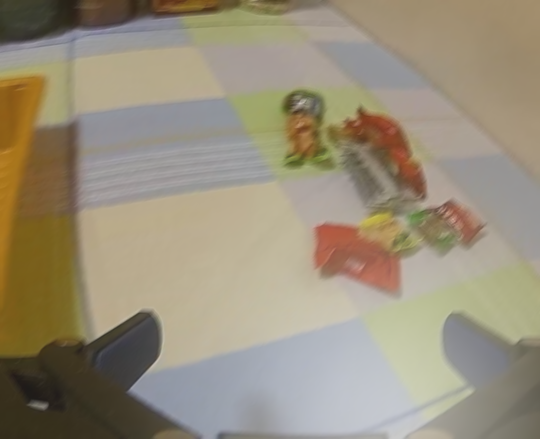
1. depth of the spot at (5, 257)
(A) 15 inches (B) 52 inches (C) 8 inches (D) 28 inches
C
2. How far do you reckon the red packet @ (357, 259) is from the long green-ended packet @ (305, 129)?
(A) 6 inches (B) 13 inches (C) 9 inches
A
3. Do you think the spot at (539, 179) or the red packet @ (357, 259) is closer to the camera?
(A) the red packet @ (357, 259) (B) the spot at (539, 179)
A
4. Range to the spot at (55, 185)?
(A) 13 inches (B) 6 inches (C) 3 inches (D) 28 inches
A
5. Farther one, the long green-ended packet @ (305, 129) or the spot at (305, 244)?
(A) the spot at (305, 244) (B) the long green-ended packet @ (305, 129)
B
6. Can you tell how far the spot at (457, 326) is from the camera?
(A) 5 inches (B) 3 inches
A
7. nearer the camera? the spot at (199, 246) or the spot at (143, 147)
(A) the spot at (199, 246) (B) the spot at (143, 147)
A
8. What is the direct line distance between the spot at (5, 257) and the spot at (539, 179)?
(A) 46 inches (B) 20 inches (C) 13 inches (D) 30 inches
B
